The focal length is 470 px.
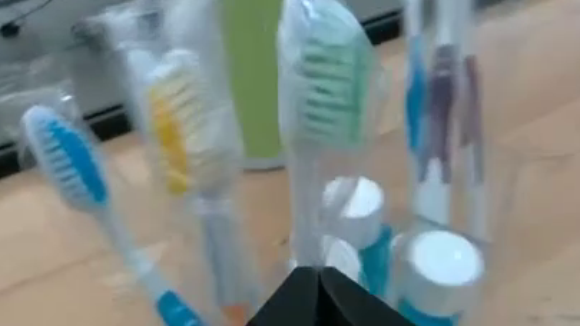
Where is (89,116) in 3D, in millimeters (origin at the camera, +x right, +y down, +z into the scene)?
(-162, -37, 372)

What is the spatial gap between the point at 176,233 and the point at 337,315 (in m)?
0.228

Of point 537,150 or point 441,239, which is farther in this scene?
point 537,150

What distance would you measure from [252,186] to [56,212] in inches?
5.55

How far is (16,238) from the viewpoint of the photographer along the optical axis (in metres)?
0.306

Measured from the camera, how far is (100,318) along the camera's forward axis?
0.253 m

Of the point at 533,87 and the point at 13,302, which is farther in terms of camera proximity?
the point at 533,87

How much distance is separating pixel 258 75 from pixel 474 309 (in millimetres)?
177

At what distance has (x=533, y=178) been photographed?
0.303 m

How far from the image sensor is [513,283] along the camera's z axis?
0.248 meters

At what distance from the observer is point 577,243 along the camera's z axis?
0.263 meters

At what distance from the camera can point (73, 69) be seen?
7.307ft

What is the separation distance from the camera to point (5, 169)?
0.350 metres

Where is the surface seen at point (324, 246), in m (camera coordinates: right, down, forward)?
(0.012, 0.030, 0.163)

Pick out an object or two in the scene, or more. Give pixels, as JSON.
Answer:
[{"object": "wrapped green-bristled toothbrush", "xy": [325, 76]}]

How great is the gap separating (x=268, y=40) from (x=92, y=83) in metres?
2.083

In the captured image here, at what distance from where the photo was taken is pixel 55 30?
8.668 ft

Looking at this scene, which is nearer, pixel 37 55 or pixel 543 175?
pixel 543 175
